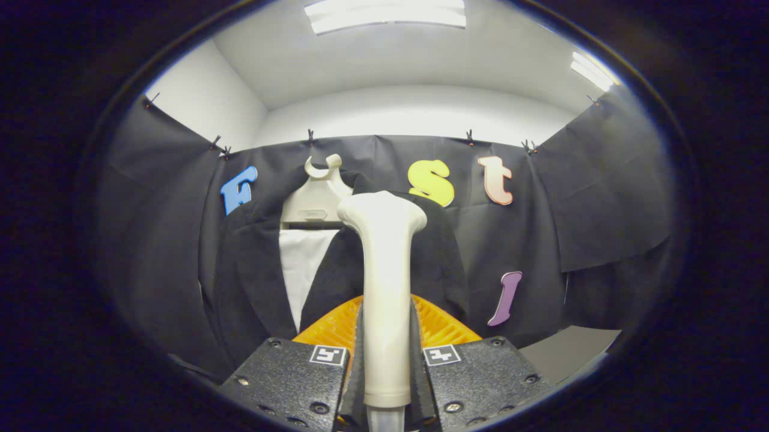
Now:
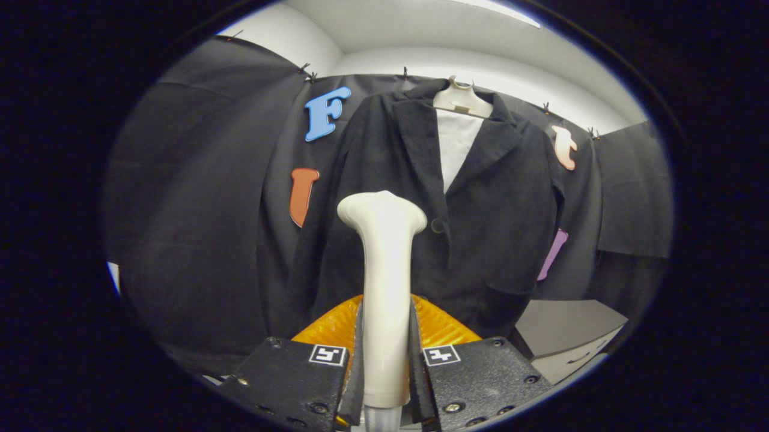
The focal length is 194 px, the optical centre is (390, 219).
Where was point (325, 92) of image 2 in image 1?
[236, 173]
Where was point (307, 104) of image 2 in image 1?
[222, 189]
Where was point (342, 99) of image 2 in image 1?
[250, 183]
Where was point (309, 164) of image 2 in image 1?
hidden
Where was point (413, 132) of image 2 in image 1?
[245, 276]
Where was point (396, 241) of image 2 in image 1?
moved
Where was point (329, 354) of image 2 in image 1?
on the gripper
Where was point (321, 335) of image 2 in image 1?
on the gripper
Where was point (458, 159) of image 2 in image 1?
[295, 307]
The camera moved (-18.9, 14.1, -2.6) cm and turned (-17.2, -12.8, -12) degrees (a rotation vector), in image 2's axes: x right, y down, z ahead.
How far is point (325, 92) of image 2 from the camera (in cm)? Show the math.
In image 1: (236, 173)
Lens distortion: too large to triangulate
Depth ≈ 81.0 cm
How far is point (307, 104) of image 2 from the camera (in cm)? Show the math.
In image 1: (222, 189)
Lens distortion: too large to triangulate
Depth ≈ 81.0 cm
